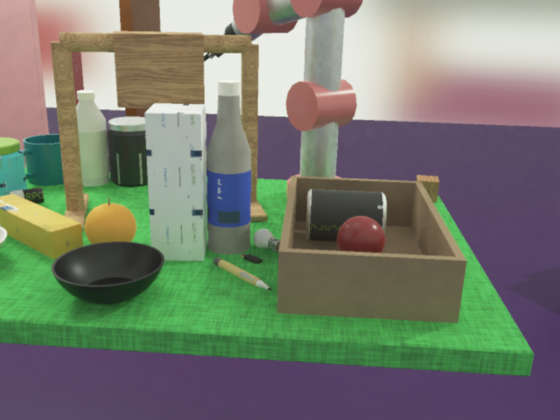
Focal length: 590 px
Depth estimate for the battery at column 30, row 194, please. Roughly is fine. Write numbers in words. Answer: Nine hundred seventy millimetres
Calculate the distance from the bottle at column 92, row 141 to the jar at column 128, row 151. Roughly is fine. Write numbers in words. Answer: Sixty-eight millimetres
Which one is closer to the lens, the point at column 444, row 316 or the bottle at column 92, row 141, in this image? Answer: The point at column 444, row 316
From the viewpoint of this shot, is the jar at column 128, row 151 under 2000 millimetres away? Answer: Yep
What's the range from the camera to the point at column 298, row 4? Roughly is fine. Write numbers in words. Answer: Nine hundred twenty-seven millimetres
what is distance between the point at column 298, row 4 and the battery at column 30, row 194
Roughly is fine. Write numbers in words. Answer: Five hundred thirty-four millimetres
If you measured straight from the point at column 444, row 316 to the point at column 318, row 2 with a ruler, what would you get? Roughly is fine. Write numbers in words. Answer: Five hundred twelve millimetres
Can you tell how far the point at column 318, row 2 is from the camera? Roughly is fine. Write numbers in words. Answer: Eight hundred ninety-three millimetres
